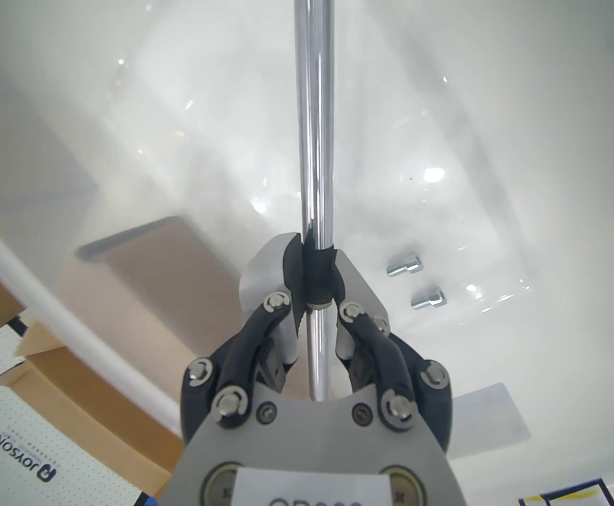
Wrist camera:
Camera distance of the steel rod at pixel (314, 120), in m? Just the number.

0.097

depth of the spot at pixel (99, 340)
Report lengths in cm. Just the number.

9.6

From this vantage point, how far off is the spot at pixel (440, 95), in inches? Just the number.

4.5

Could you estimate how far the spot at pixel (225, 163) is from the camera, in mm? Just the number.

150

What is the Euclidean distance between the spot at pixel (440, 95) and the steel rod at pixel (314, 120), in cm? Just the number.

7.4

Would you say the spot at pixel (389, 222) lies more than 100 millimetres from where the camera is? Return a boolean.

true

